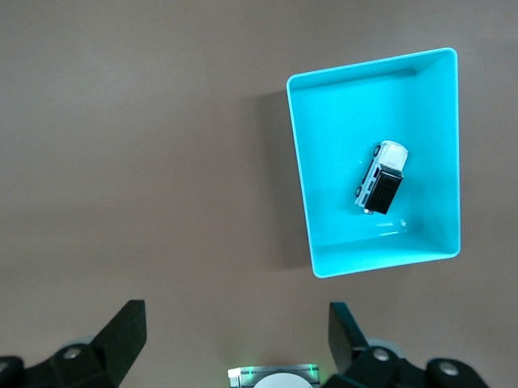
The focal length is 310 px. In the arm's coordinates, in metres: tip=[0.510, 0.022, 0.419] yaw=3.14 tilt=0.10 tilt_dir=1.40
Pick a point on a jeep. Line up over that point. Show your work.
Jeep: at (380, 179)
Going straight down, the gripper lands at: (256, 177)
Offset right in the picture ~ 0.210 m
Offset up in the picture ~ 0.003 m
Picture right, in the arm's axes = (cos(yaw), sin(yaw)) = (cos(3.14), sin(3.14)) = (-1.000, 0.002)
Picture up, in the arm's axes = (-sin(yaw), cos(yaw)) = (-0.002, -1.000)
Move = offset right * picture right + offset up * picture up = 0.210 * (-1.000, 0.002) + 0.003 * (-0.002, -1.000) = (-0.210, -0.003) m
Goal = tip + move = (0.510, 0.022) + (-0.210, -0.003) = (0.300, 0.019) m
Length of the move = sqrt((-0.210)**2 + (-0.003)**2) = 0.210 m
Lined up before moving (within 0.02 m)? 0.210 >= 0.02, so no
